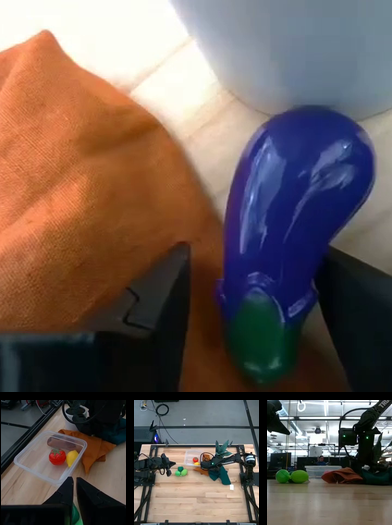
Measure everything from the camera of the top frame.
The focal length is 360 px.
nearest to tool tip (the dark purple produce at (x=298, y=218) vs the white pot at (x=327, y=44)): the dark purple produce
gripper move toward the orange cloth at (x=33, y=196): 5.9 centimeters to the left, then 2.4 centimeters up, then 0.9 centimeters back
